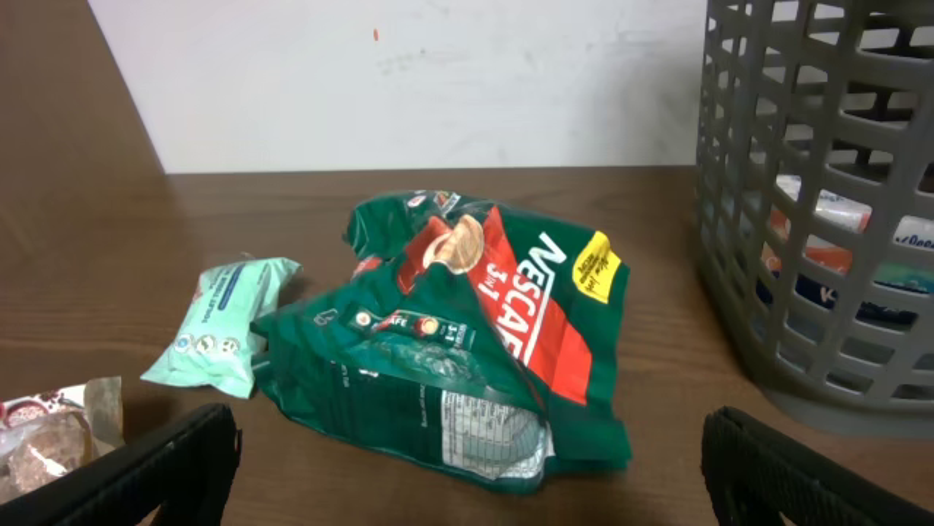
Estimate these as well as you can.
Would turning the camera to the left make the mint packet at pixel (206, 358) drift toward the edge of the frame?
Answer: No.
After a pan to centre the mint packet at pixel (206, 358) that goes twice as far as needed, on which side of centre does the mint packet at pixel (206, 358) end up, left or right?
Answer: Right.
